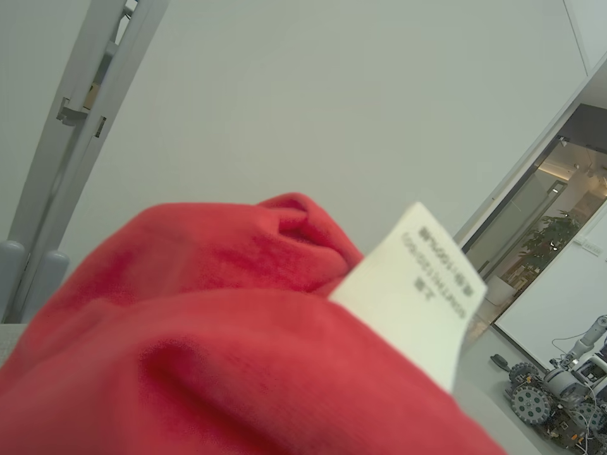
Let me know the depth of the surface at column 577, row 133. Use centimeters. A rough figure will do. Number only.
356

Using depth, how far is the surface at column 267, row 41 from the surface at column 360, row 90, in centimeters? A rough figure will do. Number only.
22

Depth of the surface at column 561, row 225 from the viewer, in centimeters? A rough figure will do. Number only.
353

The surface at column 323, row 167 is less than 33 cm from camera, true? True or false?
false

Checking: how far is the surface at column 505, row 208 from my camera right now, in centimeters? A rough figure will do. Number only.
398

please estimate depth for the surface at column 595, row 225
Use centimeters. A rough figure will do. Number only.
321

